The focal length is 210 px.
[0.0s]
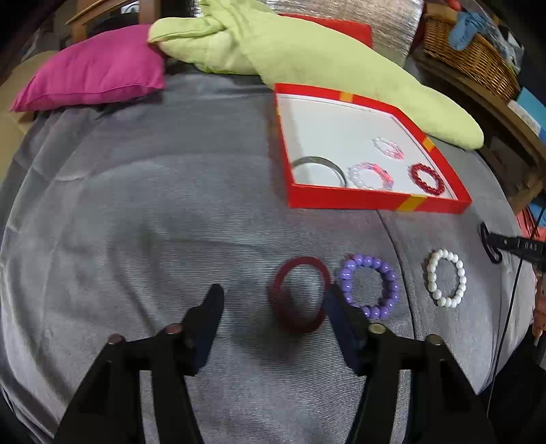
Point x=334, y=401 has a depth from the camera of 105 mm.
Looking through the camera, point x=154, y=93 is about 315 mm away.
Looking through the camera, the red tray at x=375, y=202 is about 184 mm away.
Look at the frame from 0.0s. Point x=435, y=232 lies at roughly 188 mm from the camera.
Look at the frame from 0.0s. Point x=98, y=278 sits 131 mm from the camera.
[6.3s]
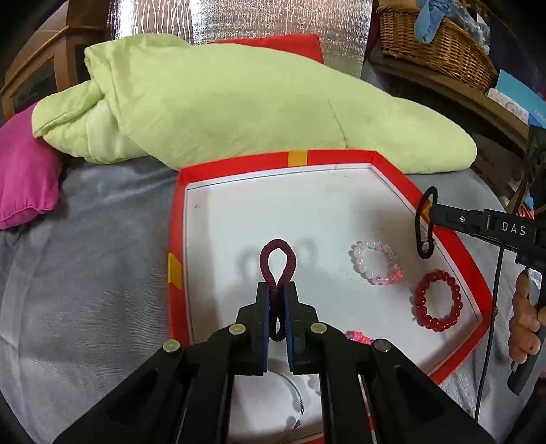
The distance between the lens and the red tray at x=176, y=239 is 159 mm.
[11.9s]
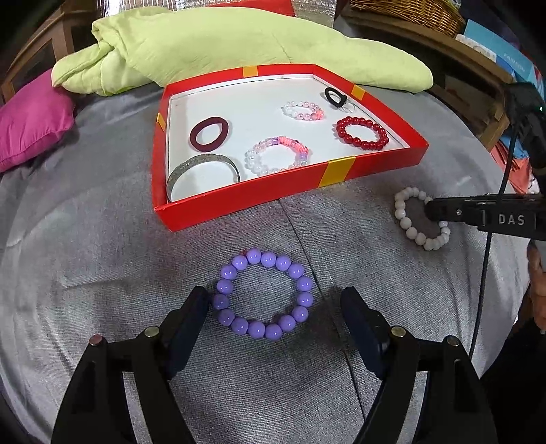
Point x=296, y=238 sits 139 mm from the camera.
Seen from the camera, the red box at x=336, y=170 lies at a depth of 150 mm.
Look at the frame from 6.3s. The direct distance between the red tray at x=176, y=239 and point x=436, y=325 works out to 230 mm.
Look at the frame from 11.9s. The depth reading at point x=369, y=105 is 222 mm.
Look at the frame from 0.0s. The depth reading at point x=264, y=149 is 229 mm.
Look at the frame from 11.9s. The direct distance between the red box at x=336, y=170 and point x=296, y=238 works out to 62 mm.
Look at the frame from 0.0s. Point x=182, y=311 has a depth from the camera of 128 mm.
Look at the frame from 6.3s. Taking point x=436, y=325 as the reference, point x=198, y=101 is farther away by 52 mm.
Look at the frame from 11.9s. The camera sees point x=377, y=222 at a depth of 148 mm.
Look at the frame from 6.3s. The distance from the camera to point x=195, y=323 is 133 mm.
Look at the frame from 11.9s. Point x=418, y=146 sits 177 mm from the camera.
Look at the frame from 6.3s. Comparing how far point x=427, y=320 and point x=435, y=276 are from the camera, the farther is point x=435, y=276.
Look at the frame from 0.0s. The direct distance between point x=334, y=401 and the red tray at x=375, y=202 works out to 176 mm.
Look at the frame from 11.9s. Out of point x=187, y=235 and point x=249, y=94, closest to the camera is point x=187, y=235.
